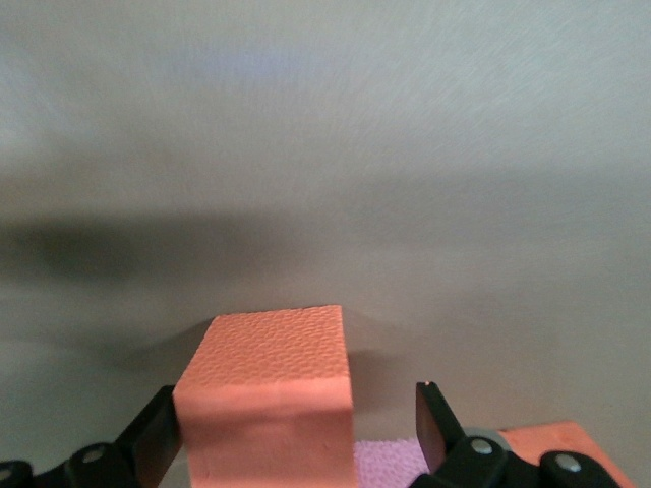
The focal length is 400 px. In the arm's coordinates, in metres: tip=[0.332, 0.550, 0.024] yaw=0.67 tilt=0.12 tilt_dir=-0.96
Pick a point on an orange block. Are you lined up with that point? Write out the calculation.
Orange block: pixel (262, 399)
Where the gripper would land: (301, 388)
Gap right in the picture ≈ -0.011 m
Gap up in the picture ≈ 0.017 m, after correcting for the viewing angle (in raw pixels, the point is below the landing spot)
Picture right, in the arm's axes = (cos(yaw), sin(yaw)) = (cos(0.67), sin(0.67)) = (0.784, 0.621)
Picture up, in the arm's axes = (-sin(yaw), cos(yaw)) = (-0.621, 0.784)
Move = gap right × picture right + gap up × picture up = -0.011 × (0.784, 0.621) + 0.017 × (-0.621, 0.784) = (-0.019, 0.006) m
New position = tip + move = (0.332, 0.550) + (-0.019, 0.006) = (0.313, 0.556) m
Distance to move = √((-0.019)² + 0.006²) = 0.01992 m
Lined up (within 0.02 m)? 0.01992 < 0.02, so yes
